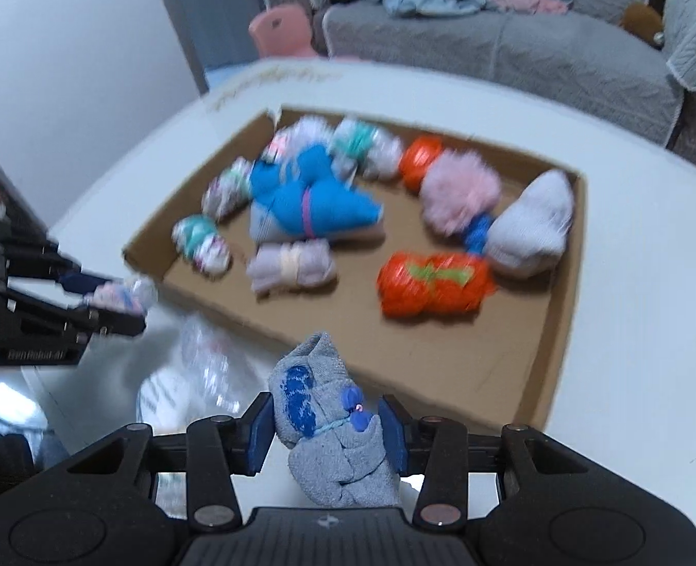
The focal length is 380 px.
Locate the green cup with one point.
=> I can't answer that: there isn't a green cup in the photo.
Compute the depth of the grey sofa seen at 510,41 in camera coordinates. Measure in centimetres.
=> 75.9 cm.
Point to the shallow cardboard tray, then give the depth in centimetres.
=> 552,366, 16.3 cm
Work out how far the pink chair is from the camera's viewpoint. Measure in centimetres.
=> 92.5 cm.
